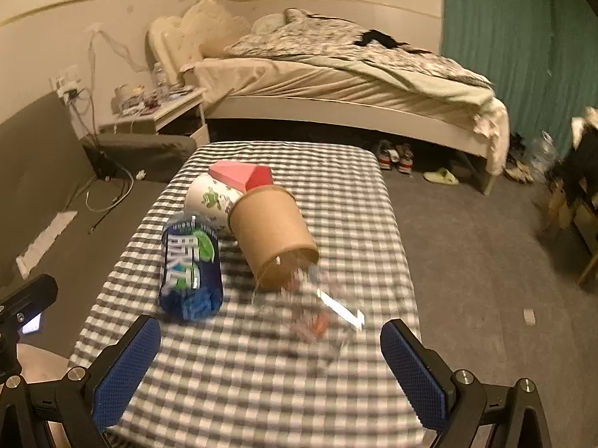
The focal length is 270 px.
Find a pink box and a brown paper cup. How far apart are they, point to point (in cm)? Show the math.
Pink box: at (240, 173), depth ≈ 36.3 cm
Brown paper cup: at (272, 237), depth ≈ 25.5 cm
Gap across the image ≈ 10.3 cm
Depth gap = 36.3 - 25.5 = 10.8 cm
Straight-line distance = √(gap across the image² + depth gap²) = √(10.3² + 10.8²) = 14.9 cm
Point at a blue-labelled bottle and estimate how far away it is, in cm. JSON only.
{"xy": [190, 272], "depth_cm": 23.9}
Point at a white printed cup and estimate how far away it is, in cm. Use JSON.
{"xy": [214, 203], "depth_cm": 32.6}
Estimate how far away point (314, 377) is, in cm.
22.4
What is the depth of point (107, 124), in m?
0.99
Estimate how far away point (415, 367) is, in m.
0.07
